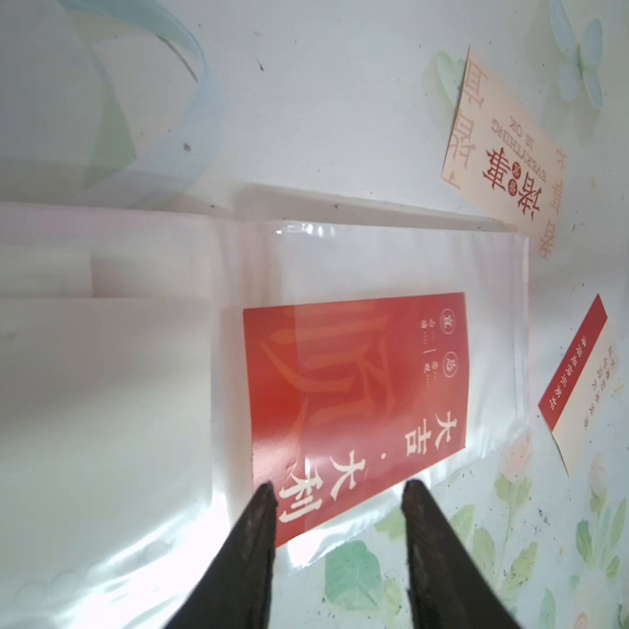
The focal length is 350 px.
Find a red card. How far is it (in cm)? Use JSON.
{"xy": [357, 370], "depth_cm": 16.8}
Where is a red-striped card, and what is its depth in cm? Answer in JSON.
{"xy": [577, 391], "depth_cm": 32.8}
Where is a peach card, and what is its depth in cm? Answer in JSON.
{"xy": [503, 164], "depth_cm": 25.9}
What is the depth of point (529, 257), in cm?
28.1
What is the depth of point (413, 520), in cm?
8.3
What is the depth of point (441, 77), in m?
0.223
